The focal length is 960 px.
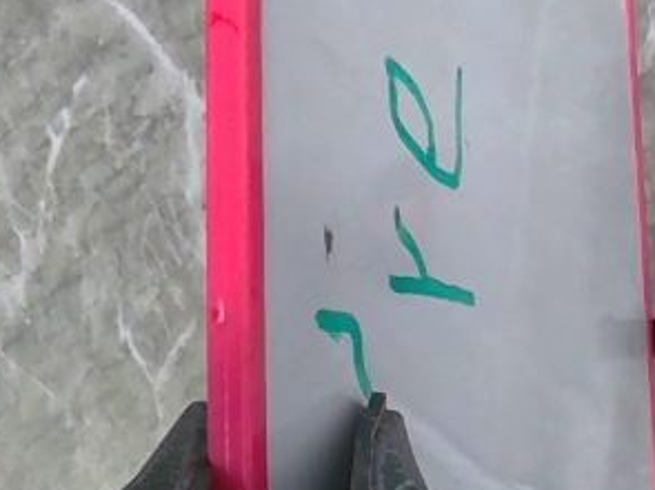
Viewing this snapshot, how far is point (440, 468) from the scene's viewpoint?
0.16 metres

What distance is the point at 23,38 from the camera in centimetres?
39.0

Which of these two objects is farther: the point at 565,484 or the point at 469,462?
the point at 565,484

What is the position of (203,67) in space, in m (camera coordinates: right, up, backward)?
(-0.050, 0.071, -0.392)

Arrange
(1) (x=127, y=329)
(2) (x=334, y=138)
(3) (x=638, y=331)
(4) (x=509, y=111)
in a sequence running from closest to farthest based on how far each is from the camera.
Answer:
(2) (x=334, y=138), (4) (x=509, y=111), (3) (x=638, y=331), (1) (x=127, y=329)

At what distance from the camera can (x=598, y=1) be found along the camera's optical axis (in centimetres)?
33.1

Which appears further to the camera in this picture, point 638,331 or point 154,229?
point 154,229

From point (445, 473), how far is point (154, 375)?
21.8cm

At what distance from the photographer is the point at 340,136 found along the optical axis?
147mm

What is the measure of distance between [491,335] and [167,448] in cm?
9.4

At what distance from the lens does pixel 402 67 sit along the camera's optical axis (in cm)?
17.2

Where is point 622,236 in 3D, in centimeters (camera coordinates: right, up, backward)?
(10.1, 0.3, -32.9)

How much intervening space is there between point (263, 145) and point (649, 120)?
31.0 centimetres

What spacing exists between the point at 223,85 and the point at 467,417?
3.37 inches

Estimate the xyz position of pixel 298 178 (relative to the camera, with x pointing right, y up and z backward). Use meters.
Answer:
(-0.004, 0.009, -0.133)

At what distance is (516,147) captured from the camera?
22.6 centimetres

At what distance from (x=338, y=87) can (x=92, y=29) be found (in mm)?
269

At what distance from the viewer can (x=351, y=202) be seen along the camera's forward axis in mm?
147

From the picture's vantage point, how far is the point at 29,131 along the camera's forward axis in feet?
1.25

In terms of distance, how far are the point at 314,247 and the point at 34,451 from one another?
261 mm

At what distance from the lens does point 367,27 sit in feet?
0.53

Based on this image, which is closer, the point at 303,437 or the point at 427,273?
the point at 303,437

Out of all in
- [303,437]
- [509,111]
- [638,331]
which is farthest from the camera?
[638,331]
